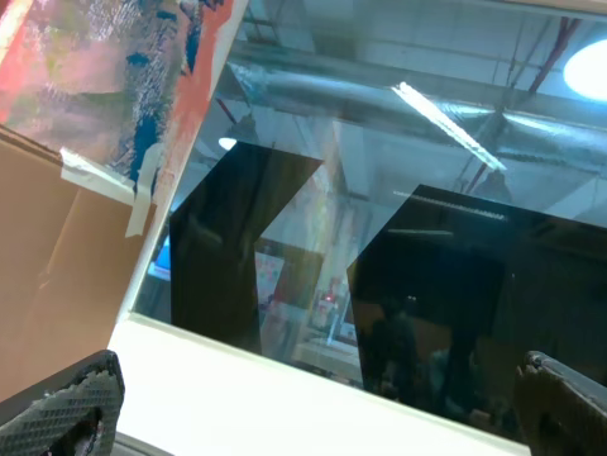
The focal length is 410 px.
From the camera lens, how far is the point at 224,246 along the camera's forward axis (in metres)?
0.886

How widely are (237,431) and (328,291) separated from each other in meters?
0.308

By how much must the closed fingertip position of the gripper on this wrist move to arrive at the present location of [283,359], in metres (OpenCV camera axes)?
(-0.040, 0.225, 0.717)

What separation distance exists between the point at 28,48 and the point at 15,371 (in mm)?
467

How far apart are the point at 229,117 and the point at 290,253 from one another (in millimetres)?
352

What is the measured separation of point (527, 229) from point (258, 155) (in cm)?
58.0

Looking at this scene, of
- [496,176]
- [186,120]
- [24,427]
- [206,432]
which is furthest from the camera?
[186,120]

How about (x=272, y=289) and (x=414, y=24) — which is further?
(x=414, y=24)

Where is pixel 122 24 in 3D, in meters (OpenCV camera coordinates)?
(-0.293, -0.328, 0.668)

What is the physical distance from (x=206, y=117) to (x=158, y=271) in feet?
1.206

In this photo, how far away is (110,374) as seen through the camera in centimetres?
9.3

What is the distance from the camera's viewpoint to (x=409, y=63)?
36.21 inches

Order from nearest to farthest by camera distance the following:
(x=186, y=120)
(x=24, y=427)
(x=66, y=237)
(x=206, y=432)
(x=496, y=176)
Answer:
(x=24, y=427)
(x=66, y=237)
(x=206, y=432)
(x=496, y=176)
(x=186, y=120)

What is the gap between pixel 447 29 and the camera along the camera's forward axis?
0.929 metres

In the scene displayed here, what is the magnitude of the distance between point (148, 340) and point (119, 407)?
800 millimetres

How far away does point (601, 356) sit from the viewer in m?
0.720

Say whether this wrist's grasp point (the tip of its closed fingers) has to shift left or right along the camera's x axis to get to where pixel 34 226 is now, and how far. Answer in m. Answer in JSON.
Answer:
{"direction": "left", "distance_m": 0.391}

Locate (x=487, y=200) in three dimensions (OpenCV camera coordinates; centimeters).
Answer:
(37.3, -5.5, 81.9)

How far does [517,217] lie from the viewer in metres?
0.802

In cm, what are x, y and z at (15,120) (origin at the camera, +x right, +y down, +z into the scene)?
(-37.4, -13.9, 54.0)

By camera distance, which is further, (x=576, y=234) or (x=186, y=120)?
(x=186, y=120)

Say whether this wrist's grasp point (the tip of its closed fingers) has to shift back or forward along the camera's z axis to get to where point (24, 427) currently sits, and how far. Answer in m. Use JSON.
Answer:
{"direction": "back", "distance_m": 0.029}

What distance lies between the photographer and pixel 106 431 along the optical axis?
0.091 m

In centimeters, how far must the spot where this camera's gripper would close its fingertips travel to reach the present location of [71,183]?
66.7

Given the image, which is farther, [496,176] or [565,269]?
[496,176]

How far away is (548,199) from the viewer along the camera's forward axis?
801mm

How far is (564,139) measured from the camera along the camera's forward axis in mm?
826
